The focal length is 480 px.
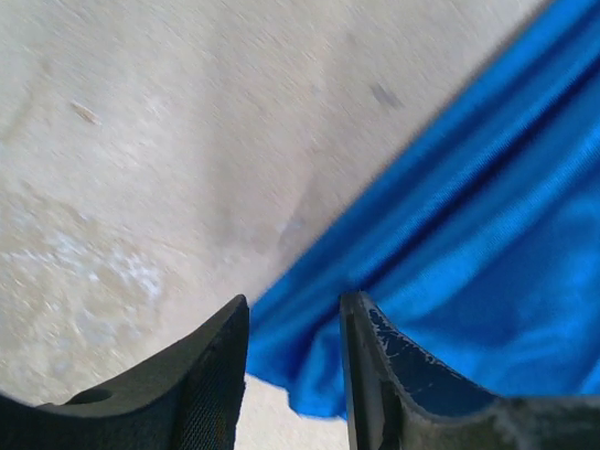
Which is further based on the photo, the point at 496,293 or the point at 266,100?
the point at 496,293

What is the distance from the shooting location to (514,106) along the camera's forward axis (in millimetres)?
139

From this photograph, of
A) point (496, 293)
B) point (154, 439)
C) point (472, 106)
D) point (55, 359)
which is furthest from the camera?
point (55, 359)

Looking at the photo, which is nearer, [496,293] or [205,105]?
[205,105]

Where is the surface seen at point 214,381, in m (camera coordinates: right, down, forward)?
(-0.017, 0.032, 0.097)

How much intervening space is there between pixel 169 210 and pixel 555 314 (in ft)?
0.471

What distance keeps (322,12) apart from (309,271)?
85 millimetres

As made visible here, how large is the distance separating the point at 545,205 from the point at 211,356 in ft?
0.377

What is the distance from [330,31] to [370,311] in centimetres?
8.0

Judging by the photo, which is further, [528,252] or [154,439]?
[528,252]

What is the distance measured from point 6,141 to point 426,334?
0.514 feet

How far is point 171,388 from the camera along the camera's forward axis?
3.12 inches

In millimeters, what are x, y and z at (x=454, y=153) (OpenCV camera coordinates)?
(49, -22, 147)

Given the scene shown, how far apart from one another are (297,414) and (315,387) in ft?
0.054

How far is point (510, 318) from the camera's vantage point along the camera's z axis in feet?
0.560

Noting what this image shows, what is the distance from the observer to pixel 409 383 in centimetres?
8.1

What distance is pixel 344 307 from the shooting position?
0.150 meters

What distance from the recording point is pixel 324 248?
165 millimetres

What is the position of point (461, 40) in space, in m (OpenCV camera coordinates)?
(0.047, -0.054, 0.134)

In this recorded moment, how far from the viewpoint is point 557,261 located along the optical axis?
160 mm

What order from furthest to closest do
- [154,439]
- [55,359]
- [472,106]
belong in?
[55,359] > [472,106] > [154,439]

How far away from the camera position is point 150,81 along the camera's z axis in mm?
144

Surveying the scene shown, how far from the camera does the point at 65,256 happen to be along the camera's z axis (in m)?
0.172
